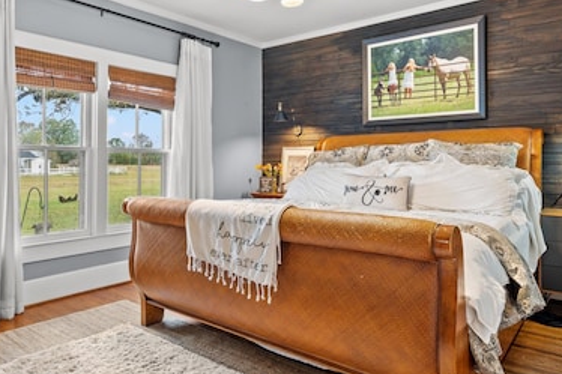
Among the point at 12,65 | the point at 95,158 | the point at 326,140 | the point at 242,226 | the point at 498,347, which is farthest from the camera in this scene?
the point at 326,140

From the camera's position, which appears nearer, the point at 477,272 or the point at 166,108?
the point at 477,272

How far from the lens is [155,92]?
408 cm

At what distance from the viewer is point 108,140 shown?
3.81m

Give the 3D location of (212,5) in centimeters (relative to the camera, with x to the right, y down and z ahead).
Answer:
(-64, -167, 396)

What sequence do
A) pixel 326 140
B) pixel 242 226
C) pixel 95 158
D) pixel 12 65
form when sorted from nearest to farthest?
1. pixel 242 226
2. pixel 12 65
3. pixel 95 158
4. pixel 326 140

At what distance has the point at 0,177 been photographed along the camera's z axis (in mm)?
2867

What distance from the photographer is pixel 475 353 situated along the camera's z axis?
1712 mm

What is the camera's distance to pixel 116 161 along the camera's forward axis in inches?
153

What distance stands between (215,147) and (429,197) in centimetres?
242

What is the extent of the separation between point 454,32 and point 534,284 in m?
2.55

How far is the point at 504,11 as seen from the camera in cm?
378

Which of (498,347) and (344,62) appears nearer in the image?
(498,347)

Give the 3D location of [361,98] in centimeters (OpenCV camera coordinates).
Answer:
(79, -91, 456)

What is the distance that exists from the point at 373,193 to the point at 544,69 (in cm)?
176

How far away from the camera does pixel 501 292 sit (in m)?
1.86

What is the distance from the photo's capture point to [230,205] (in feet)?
7.52

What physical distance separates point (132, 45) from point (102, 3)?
1.39 ft

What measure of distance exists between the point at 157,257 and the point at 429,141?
2.40m

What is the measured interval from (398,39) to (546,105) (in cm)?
136

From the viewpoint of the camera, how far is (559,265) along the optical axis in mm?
3315

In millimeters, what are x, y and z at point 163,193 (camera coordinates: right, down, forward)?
(-1181, 52, 4340)

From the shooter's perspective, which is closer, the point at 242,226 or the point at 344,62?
the point at 242,226
